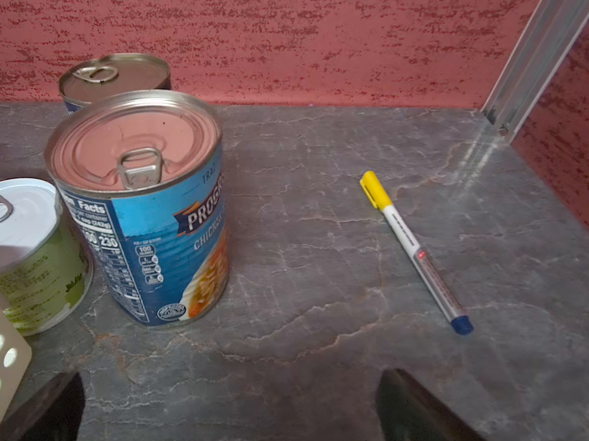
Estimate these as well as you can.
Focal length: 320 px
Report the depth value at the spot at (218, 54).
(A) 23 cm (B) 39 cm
(B)
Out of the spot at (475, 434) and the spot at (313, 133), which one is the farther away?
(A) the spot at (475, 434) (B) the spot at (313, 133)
(B)
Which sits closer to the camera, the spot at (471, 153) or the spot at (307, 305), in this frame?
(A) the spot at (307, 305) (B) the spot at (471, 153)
(A)
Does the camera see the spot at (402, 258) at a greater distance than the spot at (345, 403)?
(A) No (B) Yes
(B)
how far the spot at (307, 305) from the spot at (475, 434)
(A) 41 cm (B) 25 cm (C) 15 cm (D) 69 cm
(C)
